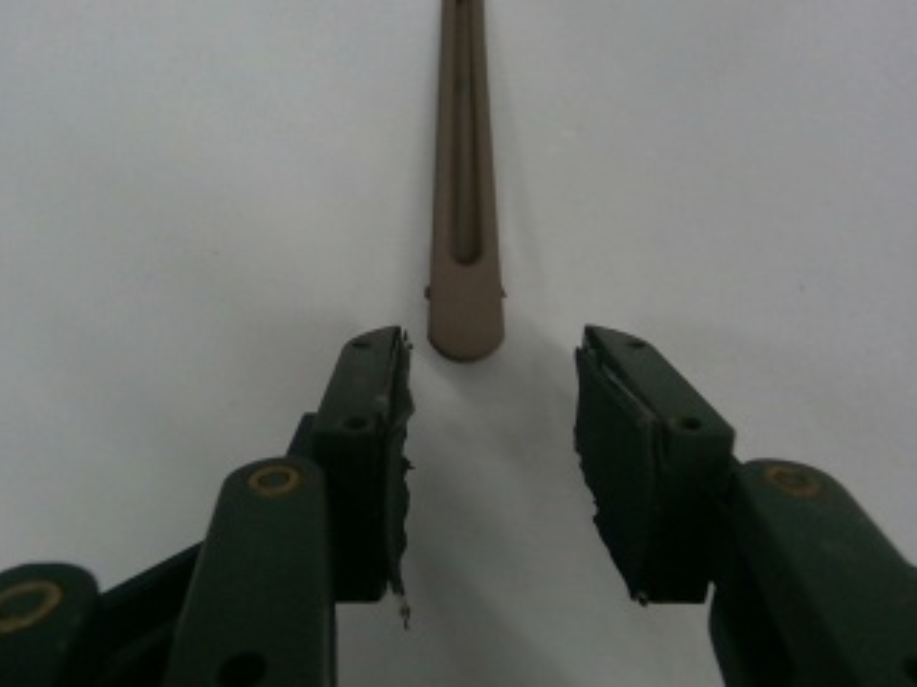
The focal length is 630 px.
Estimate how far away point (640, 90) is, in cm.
12.5
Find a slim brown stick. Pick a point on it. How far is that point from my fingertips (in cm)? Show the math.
Where the fingertips would meet: at (489, 379), depth ≈ 11.2 cm
Slim brown stick: at (468, 173), depth ≈ 11.9 cm
Forward = object depth - fingertip depth = 11.9 - 11.2 = 0.7 cm
Right of the fingertips ≈ -0.3 cm
Down from the fingertips ≈ -3.9 cm
Distance = √(forward² + right² + down²) = √(0.7² + (-0.3)² + (-3.9)²) = 4.0 cm
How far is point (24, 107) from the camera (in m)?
0.14
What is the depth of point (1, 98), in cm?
13.6
